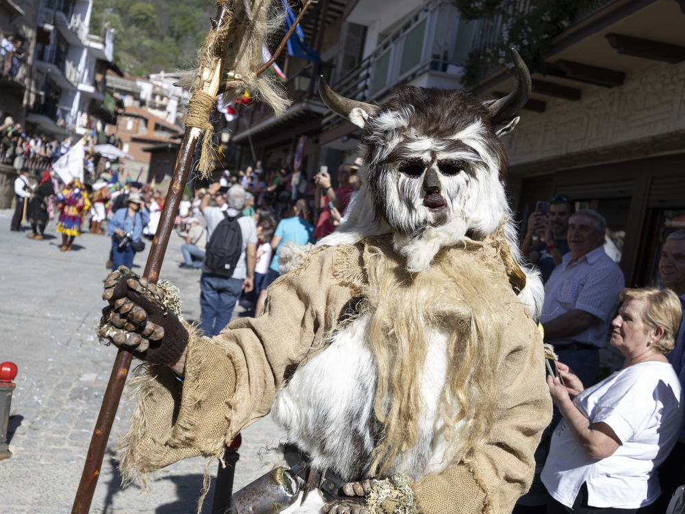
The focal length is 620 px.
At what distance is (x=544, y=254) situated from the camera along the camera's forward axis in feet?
16.0

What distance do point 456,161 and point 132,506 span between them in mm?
3087

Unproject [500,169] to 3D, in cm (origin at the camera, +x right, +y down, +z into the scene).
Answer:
(51, -28, 198)

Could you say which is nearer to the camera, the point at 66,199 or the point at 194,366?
the point at 194,366

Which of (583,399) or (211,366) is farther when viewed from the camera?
(583,399)

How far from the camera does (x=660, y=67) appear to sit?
6025mm

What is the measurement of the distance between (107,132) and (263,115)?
41923 millimetres

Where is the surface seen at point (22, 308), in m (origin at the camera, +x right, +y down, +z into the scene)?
(-4.09, 0.66, 7.91)

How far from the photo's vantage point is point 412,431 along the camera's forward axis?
5.61ft

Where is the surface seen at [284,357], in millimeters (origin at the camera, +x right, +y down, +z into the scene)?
(-176, 306, 1872)

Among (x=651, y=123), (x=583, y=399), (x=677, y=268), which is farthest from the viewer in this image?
(x=651, y=123)

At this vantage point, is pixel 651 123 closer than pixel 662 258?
No

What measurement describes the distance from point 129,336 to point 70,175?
1431 cm

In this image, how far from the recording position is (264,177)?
71.8 ft

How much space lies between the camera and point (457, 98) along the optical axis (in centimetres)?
198

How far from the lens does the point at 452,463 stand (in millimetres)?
1768

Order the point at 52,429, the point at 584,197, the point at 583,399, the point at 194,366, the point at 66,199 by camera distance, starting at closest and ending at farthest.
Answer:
the point at 194,366 < the point at 583,399 < the point at 52,429 < the point at 584,197 < the point at 66,199

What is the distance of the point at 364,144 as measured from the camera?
2110 millimetres

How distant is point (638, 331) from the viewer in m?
2.92

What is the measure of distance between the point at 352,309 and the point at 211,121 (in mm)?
762

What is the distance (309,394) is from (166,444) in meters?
0.44

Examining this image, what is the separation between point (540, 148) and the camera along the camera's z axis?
27.3 feet

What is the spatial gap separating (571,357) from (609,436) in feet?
4.64
